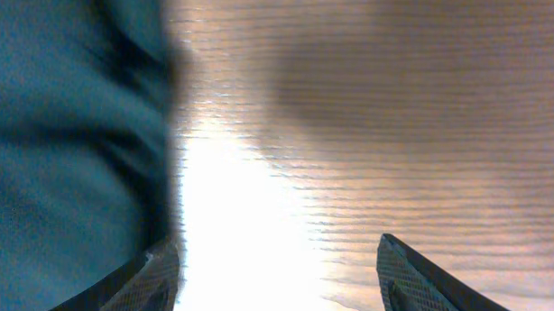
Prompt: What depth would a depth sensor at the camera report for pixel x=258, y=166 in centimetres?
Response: 16.3 centimetres.

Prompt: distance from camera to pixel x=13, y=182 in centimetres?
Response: 16.6 centimetres.

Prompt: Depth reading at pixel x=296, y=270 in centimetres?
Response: 17.1 centimetres.

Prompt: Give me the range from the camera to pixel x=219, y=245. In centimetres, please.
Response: 17.0 centimetres.

